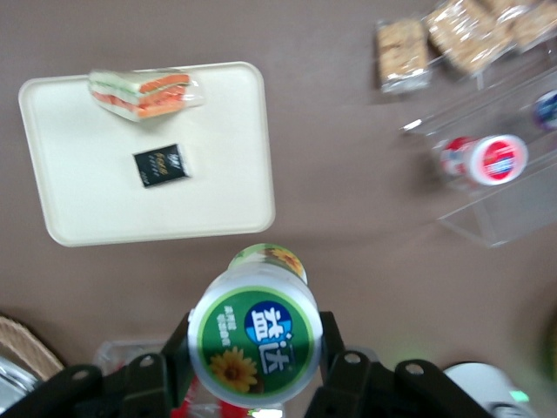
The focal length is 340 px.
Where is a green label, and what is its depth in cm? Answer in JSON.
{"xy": [256, 343], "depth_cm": 12.7}
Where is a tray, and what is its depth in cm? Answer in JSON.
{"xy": [96, 200], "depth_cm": 55.6}
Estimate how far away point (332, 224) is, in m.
0.562
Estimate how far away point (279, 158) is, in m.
0.542
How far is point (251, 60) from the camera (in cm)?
51.3
